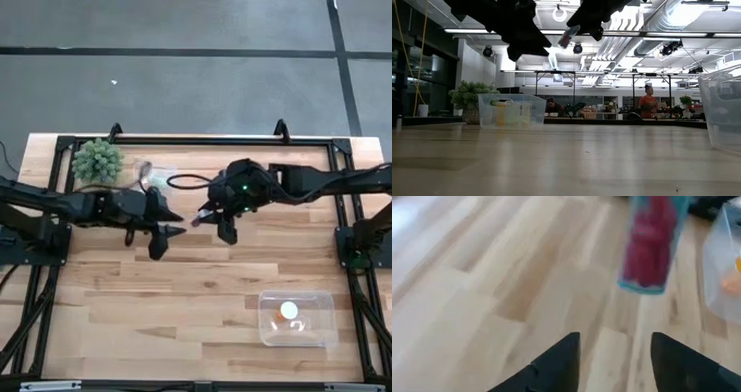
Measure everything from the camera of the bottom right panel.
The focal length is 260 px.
Compute the depth of the surface at (637, 316) in camera coordinates. Report lengths in cm.
33.8 cm

I'd like the distance from the camera to the surface at (582, 307). Report lengths in cm.
33.5 cm

What distance is there between the surface at (484, 371) and the surface at (582, 307)? Report lengths in cm.
13.7 cm

Need depth of the surface at (521, 284) from the camera. Report lengths in cm.
34.5 cm

